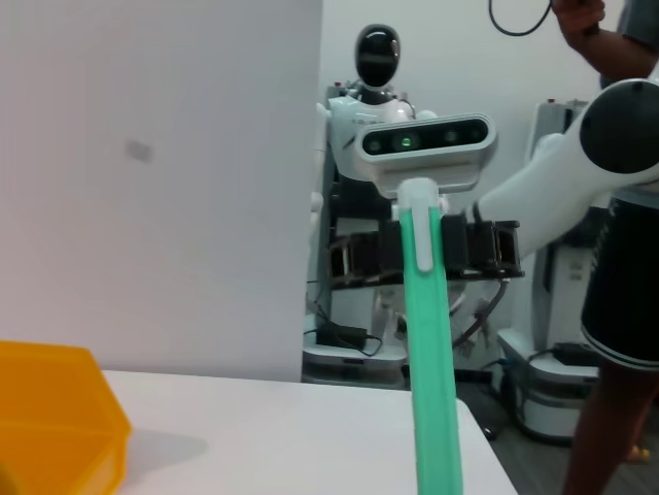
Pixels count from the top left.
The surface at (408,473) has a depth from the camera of 22.0 inches.
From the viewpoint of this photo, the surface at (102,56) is 28.0 inches away.
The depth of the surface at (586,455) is 58.7 inches.
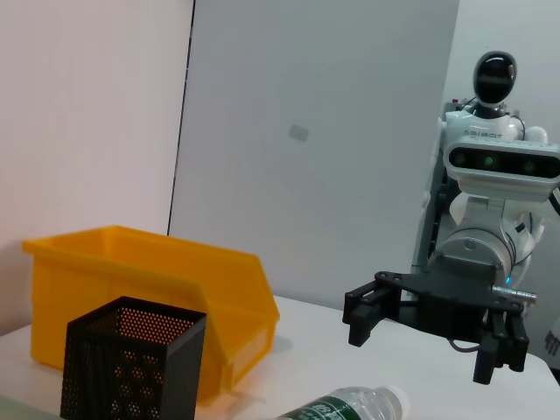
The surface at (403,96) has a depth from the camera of 31.4 inches.
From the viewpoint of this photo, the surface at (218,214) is 34.7 inches away.
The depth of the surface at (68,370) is 14.1 inches.
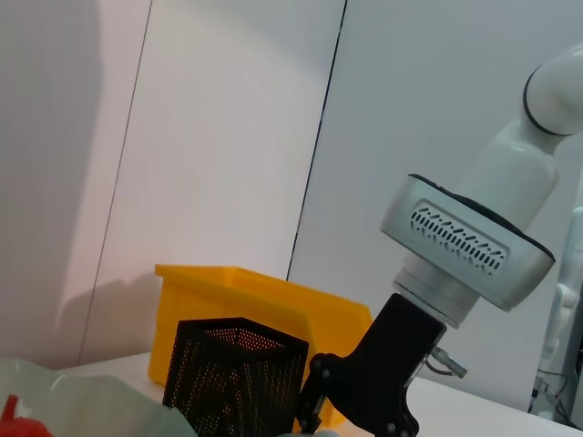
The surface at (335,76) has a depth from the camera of 37.1 inches.
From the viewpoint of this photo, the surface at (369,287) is 35.1 inches away.
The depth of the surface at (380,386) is 15.6 inches.
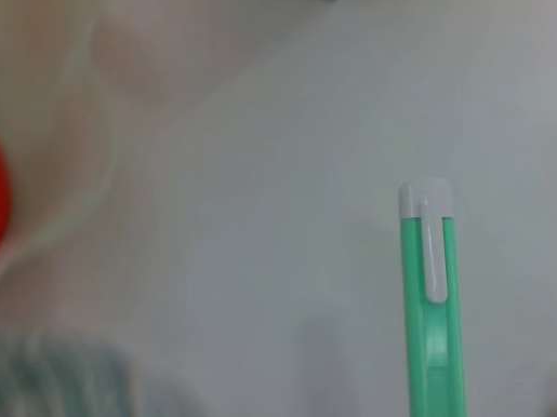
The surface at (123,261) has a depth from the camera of 10.5 inches.
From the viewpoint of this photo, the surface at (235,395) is 9.9 inches away.
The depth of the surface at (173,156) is 11.0 inches.
